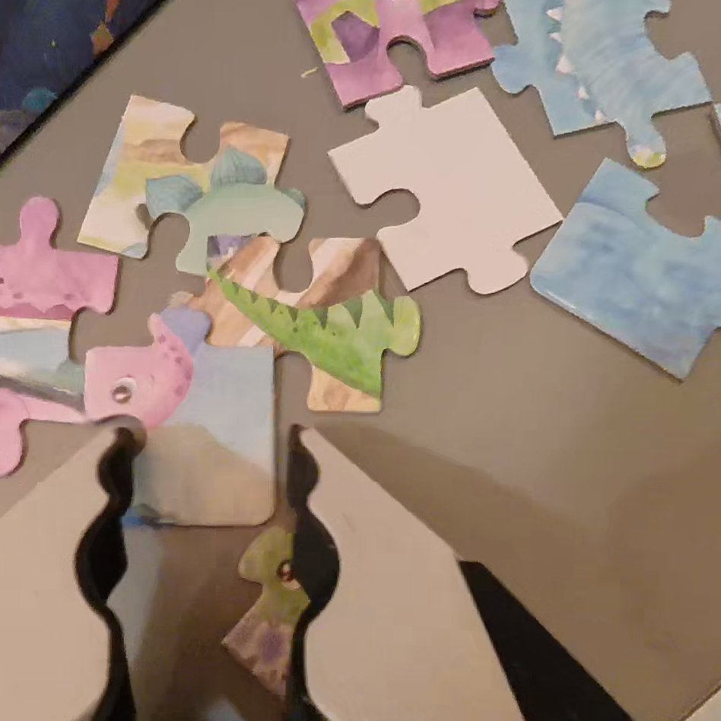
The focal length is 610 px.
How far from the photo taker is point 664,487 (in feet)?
0.551

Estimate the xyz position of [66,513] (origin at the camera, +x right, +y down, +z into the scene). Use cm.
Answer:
(-4.9, 2.6, 9.3)

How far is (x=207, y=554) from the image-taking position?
13.7 centimetres

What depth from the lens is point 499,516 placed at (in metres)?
0.156

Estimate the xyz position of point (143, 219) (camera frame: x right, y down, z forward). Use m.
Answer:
(-0.059, -0.036, 0.168)

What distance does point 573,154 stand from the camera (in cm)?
20.2

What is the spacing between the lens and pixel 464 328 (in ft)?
0.573

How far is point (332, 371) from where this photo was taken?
16.1cm

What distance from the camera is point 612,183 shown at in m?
0.199

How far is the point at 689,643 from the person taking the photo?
153 millimetres

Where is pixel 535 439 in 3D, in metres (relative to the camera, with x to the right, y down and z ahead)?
(0.041, 0.022, 0.166)

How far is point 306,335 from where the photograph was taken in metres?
0.163
